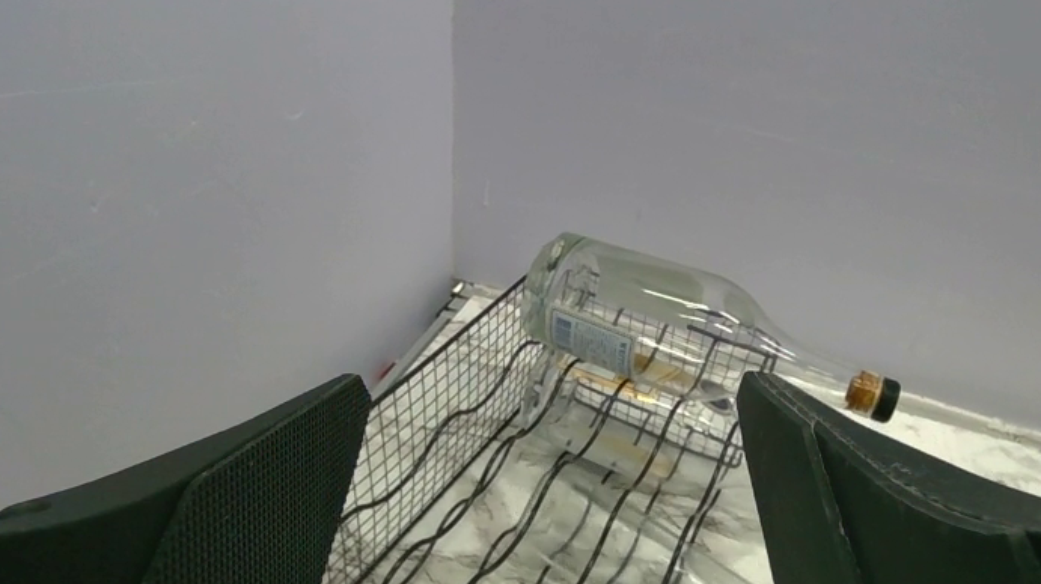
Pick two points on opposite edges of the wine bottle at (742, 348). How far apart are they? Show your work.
True span ≈ 25.7 cm
Endpoints: (524, 285), (900, 394)
Span in pixels = √((900 - 524)² + (394 - 285)²) = 391 px
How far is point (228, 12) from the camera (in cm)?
37.1
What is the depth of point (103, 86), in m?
0.310
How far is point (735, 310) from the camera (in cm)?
45.4
